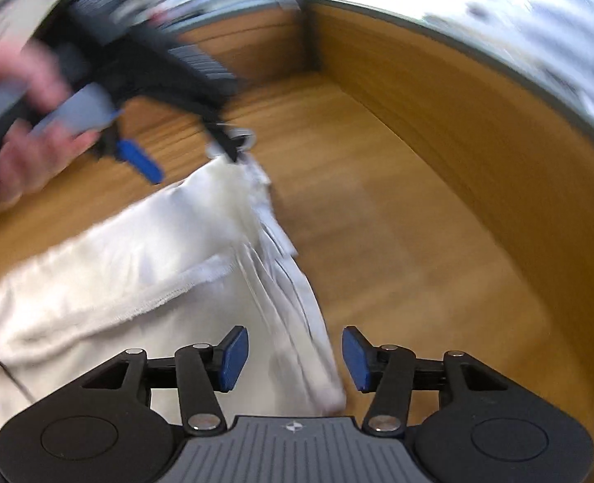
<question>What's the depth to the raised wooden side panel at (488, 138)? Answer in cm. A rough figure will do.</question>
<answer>18</answer>
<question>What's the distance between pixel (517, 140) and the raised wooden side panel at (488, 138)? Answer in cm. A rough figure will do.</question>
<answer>3</answer>
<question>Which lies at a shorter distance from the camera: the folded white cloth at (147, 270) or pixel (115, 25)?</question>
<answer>pixel (115, 25)</answer>
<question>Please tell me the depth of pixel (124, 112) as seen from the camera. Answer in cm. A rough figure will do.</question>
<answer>39</answer>
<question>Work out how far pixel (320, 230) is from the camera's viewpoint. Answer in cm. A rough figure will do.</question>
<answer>22</answer>
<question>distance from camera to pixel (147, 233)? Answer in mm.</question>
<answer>244</answer>
